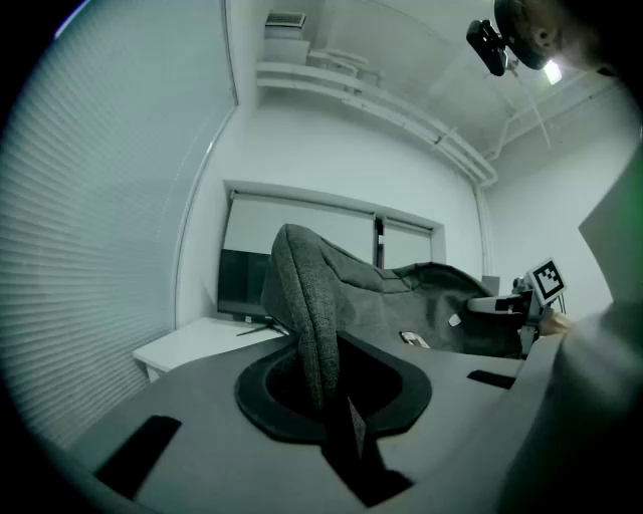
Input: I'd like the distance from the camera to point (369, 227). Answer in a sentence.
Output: Along the camera's viewing axis, point (369, 227) is 1.34 meters out.
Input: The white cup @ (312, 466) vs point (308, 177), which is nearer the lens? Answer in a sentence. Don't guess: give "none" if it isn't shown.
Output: none
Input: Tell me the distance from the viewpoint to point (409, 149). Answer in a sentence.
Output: The depth of point (409, 149) is 1.44 meters.
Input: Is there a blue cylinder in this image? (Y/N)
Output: N
